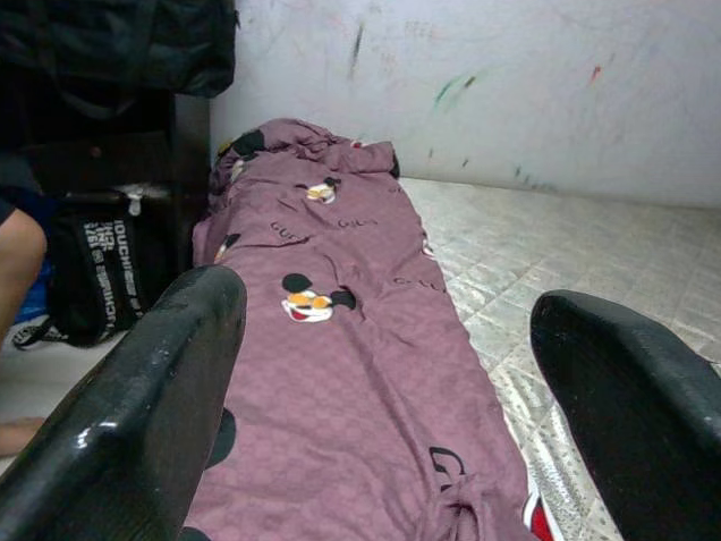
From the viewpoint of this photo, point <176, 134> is 96 cm away.
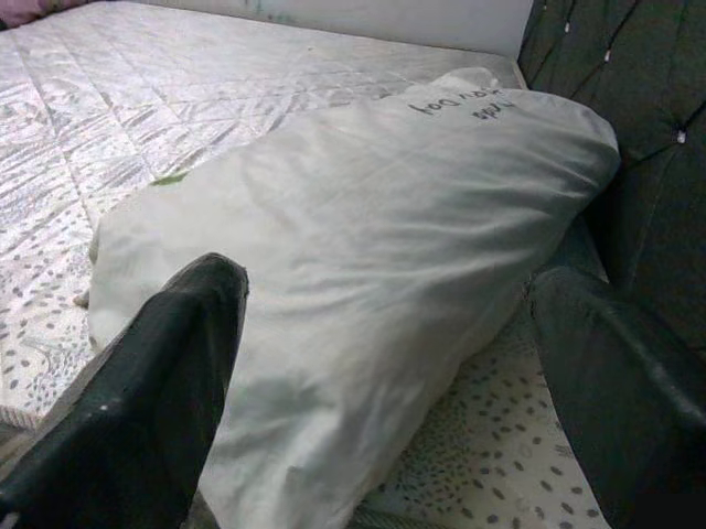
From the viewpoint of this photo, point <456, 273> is 32 cm away.
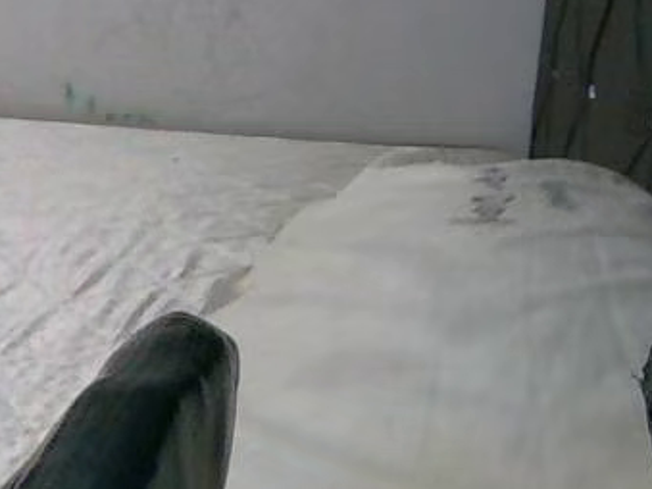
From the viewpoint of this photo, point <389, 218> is 40 cm away.
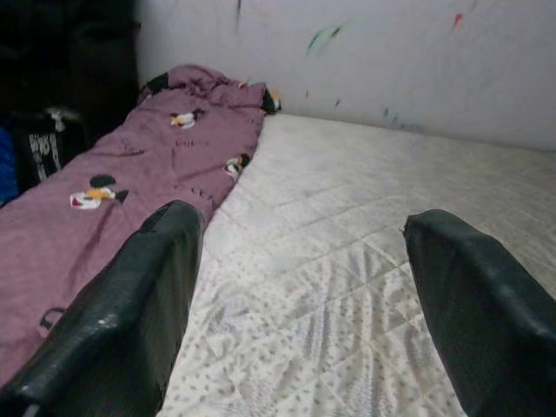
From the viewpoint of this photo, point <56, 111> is 109 cm away.
